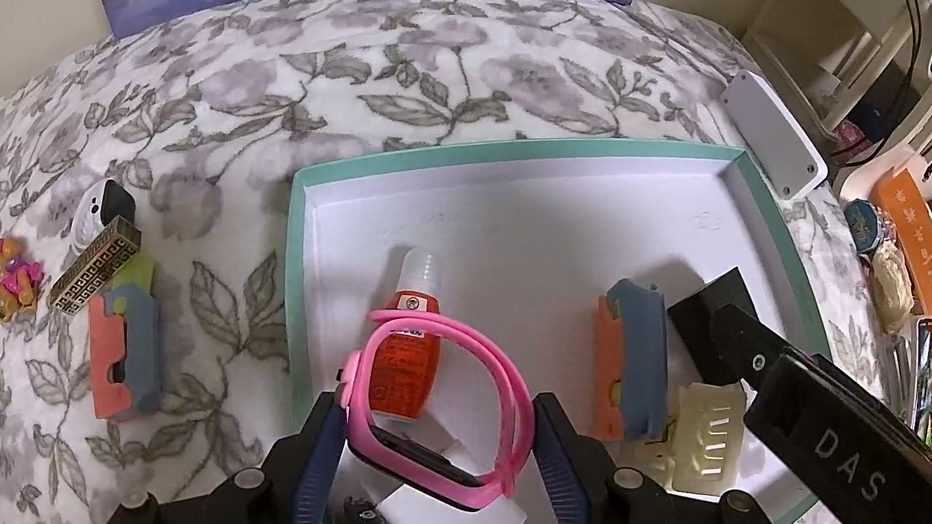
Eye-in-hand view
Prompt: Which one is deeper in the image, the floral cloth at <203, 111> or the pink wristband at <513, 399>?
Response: floral cloth

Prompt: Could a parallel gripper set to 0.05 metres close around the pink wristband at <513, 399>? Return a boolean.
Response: False

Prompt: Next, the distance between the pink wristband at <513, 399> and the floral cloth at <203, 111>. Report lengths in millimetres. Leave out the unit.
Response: 275

